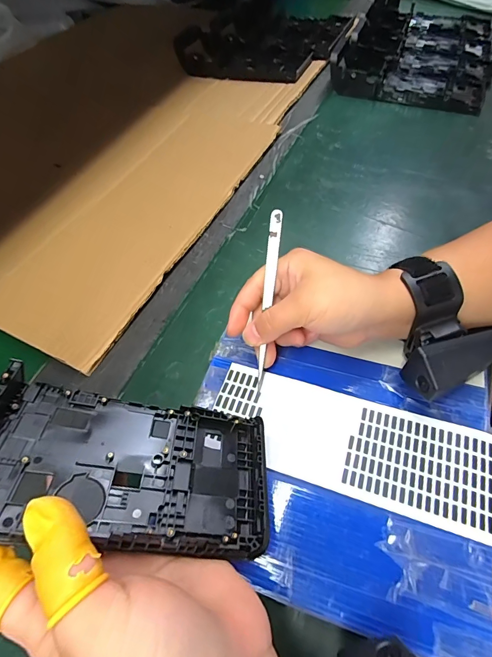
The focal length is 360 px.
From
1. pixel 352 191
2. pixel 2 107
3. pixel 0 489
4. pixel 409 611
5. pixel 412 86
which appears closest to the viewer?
pixel 0 489

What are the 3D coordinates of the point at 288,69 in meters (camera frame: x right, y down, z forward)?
(0.069, -0.415, 0.530)

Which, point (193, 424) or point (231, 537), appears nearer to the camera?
point (231, 537)

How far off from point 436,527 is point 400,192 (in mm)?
323

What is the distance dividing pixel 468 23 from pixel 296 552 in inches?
35.08

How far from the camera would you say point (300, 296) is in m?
0.231

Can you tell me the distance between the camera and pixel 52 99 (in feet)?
2.433

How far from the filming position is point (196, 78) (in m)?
0.579

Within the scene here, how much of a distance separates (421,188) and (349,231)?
10.9 cm

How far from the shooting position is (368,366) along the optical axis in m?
0.281

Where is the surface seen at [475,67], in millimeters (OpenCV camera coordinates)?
(365, -416, 510)

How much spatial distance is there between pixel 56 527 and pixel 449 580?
21.0cm

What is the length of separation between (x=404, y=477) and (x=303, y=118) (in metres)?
0.459

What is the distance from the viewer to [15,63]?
68.1 cm

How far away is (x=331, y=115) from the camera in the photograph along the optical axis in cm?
47.6

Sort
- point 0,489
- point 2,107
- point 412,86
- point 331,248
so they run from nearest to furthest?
point 0,489 → point 331,248 → point 412,86 → point 2,107

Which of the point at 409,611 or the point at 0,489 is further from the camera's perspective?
the point at 409,611

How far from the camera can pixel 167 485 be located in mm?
195

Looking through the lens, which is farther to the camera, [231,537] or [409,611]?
[409,611]

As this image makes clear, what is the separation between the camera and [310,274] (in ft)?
0.783

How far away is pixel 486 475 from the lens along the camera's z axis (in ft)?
0.752

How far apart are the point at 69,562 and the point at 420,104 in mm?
610

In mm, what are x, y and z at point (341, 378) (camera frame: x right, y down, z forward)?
(75, 37, 276)
